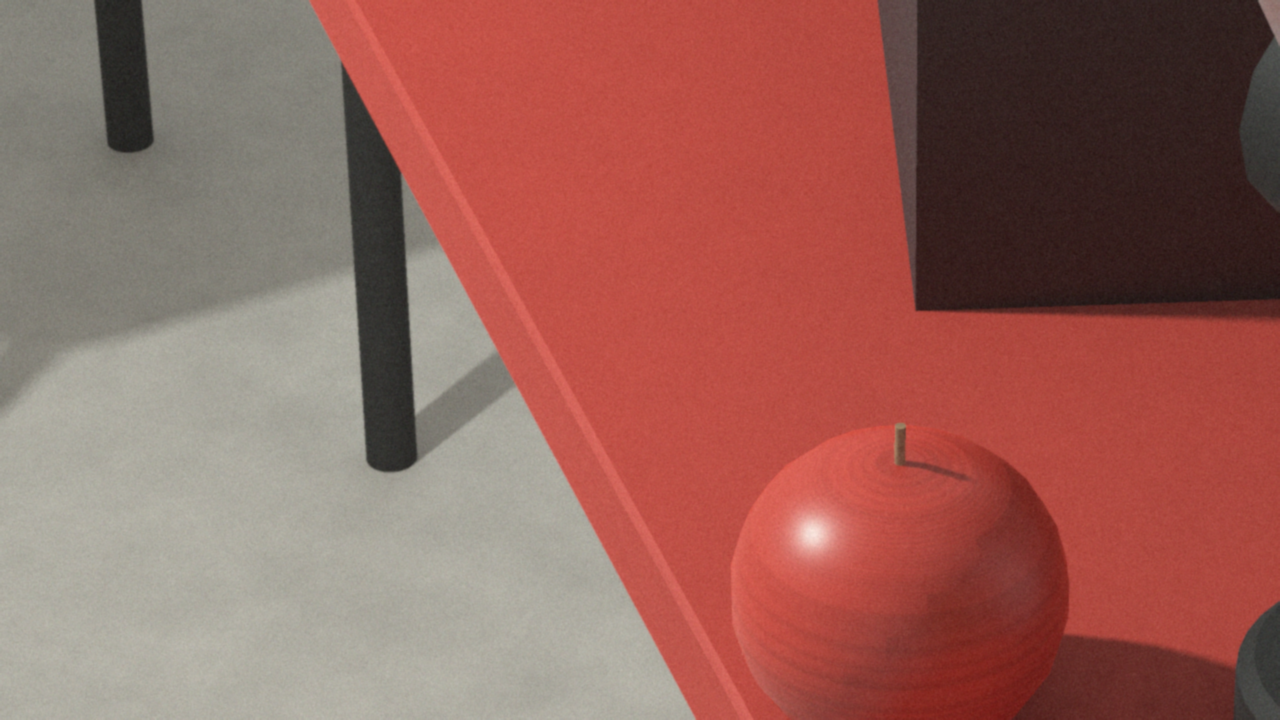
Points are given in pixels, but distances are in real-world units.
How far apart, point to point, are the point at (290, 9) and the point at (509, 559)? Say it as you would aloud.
sixty-one centimetres
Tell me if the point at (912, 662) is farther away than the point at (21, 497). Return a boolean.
false
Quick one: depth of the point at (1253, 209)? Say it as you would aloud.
one hundred thirty-eight centimetres
